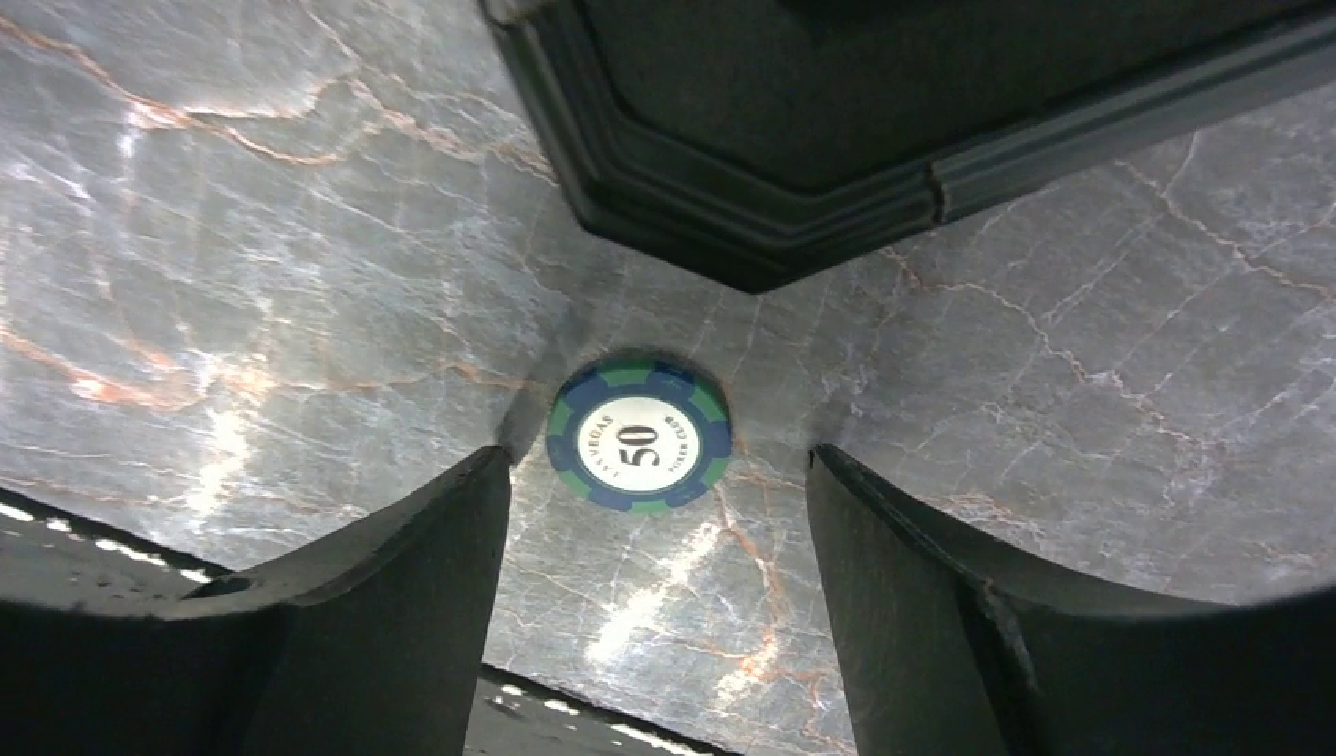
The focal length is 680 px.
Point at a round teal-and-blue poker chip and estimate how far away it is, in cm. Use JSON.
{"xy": [637, 421], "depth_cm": 14.3}
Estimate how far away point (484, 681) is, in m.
0.201
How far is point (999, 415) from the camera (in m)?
0.145
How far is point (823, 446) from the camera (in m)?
0.144
